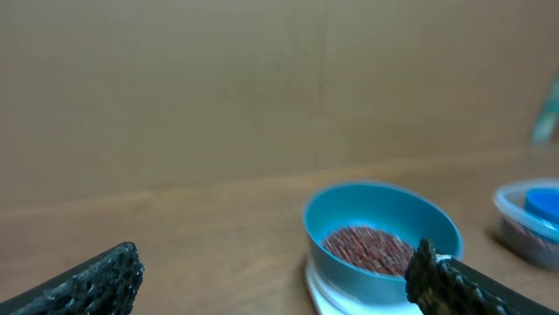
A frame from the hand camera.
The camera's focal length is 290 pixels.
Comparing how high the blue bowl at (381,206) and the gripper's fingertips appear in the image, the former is higher.
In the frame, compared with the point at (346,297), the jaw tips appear higher.
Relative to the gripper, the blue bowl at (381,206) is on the right.
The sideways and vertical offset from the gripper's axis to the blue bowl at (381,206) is 5.5 inches to the right and 6.3 inches down.
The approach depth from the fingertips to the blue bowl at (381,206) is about 10.1 inches.
